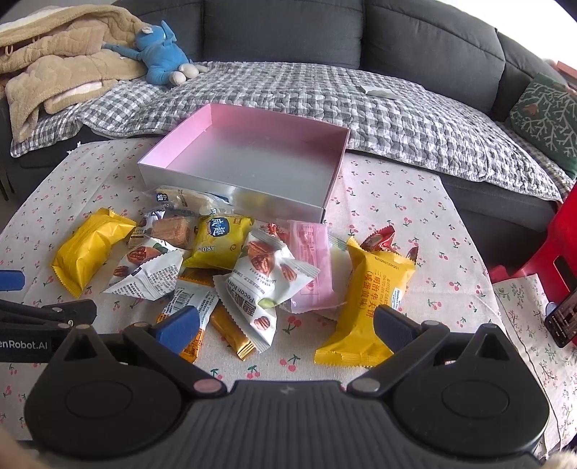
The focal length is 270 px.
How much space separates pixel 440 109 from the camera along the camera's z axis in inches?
21.11

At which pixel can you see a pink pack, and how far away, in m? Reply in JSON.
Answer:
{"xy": [313, 246], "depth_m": 0.241}

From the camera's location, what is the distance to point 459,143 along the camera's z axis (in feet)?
1.420

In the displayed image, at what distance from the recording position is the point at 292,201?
0.280 m

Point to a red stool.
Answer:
(555,244)

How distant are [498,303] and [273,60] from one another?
918mm

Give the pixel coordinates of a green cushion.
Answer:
(544, 118)

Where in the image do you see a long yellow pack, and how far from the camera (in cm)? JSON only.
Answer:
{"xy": [368, 303], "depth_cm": 19.9}

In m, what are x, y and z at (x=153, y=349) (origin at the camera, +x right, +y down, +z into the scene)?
(-0.040, 0.032, 0.070)

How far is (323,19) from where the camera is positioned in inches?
26.42

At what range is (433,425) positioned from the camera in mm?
38

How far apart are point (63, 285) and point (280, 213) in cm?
28.1

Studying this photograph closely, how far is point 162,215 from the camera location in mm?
305

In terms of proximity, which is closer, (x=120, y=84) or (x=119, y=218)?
(x=119, y=218)

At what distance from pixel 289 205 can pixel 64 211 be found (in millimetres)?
363

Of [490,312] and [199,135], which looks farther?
[199,135]

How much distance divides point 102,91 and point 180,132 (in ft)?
1.638

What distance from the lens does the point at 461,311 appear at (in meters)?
0.248

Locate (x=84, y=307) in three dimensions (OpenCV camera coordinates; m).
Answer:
(-0.140, 0.043, 0.145)

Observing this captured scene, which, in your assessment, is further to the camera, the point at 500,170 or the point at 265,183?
the point at 500,170

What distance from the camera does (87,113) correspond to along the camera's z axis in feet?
1.481

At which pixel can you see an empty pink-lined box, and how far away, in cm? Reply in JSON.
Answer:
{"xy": [252, 162], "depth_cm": 38.6}

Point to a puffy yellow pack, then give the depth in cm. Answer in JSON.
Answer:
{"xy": [90, 253], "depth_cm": 23.9}
